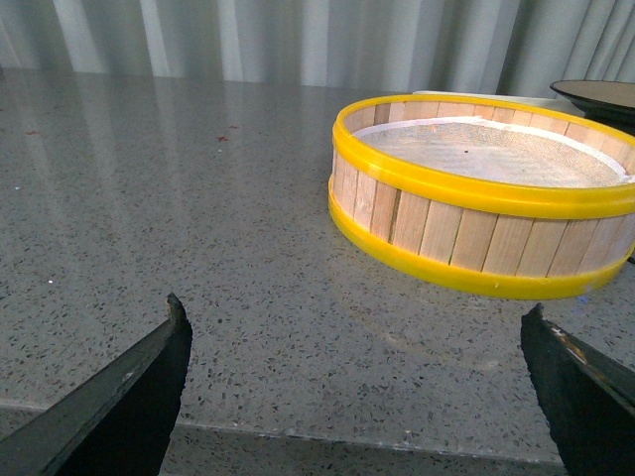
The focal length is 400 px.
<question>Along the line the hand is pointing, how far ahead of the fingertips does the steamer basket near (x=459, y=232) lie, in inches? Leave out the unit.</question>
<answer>4.3</answer>
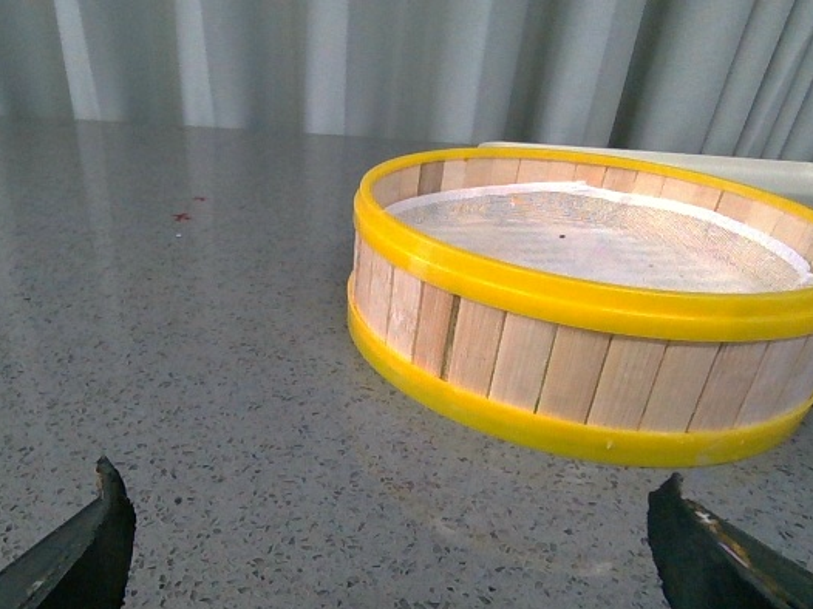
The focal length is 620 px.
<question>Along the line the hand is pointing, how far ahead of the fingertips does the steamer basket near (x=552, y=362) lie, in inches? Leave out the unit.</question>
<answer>4.3</answer>
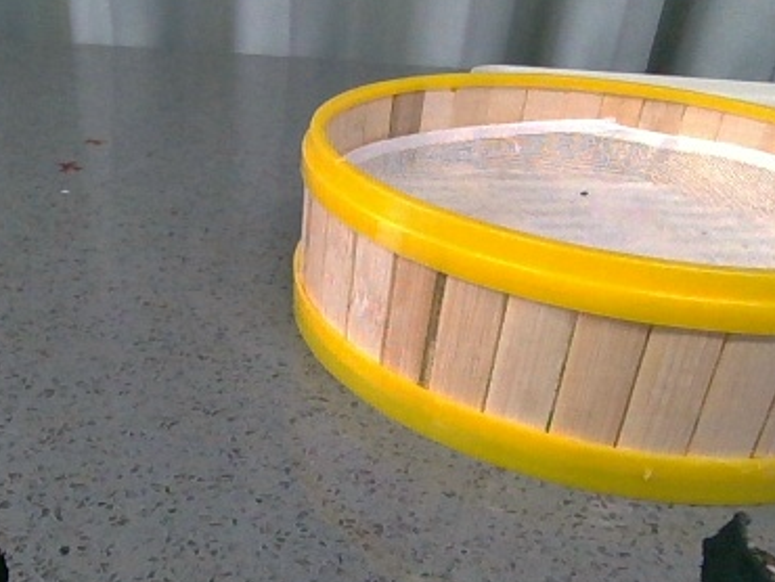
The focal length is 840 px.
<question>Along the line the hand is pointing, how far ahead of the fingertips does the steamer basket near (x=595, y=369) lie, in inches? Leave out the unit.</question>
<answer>4.2</answer>
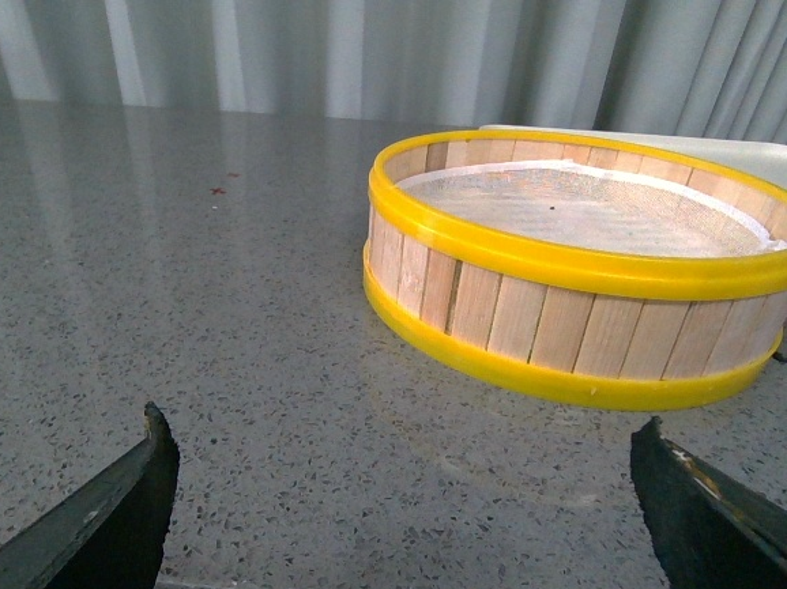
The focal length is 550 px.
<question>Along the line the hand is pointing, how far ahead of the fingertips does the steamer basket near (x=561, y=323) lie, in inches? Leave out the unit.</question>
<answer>4.2</answer>
